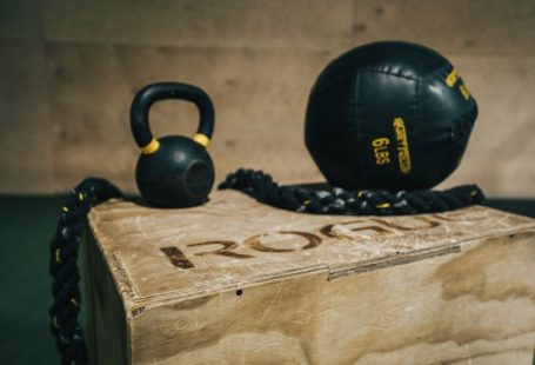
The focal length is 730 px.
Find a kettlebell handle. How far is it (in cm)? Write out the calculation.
Location: (164, 94)
Edge pixels: (131, 118), (213, 106)
Size in pixels = sqrt((213 - 131)**2 + (118 - 106)**2) = 83 px
Actual size ~ 17.4 cm
Depth = focal length * actual size / size in pixels = 730 * 17.4 / 83 = 153.0 cm
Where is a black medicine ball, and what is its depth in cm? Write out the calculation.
Location: (388, 118)
Edge pixels: (305, 131), (476, 105)
Size in pixels = sqrt((476 - 305)**2 + (131 - 105)**2) = 173 px
Actual size ~ 36.9 cm
Depth = focal length * actual size / size in pixels = 730 * 36.9 / 173 = 155.7 cm
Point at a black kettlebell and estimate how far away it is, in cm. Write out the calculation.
Location: (173, 153)
Edge pixels: (167, 83), (178, 206)
Size in pixels = sqrt((178 - 167)**2 + (206 - 83)**2) = 123 px
Actual size ~ 25.8 cm
Depth = focal length * actual size / size in pixels = 730 * 25.8 / 123 = 153.1 cm
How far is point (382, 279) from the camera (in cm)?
125.1
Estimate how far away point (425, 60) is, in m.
1.554
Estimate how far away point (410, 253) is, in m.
1.271
